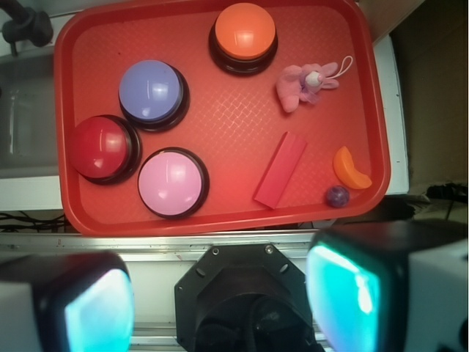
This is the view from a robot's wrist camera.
Q: Tell me the width of the pink button seen at (171, 184) in the real world. Use millimetres. Use a full sentence.
A: A gripper closing on the pink button seen at (171, 184) needs an opening of about 78 mm.
Q: What's the camera depth reading for the pink button seen at (171, 184)? Use millimetres. Use a full sentence.
A: Relative to the camera, the pink button seen at (171, 184) sits at a depth of 267 mm.
Q: Compute the depth of the plush seen at (304, 83) in camera coordinates. Use millimetres. Use a full sentence.
A: The distance between the camera and the plush seen at (304, 83) comes out to 279 mm.
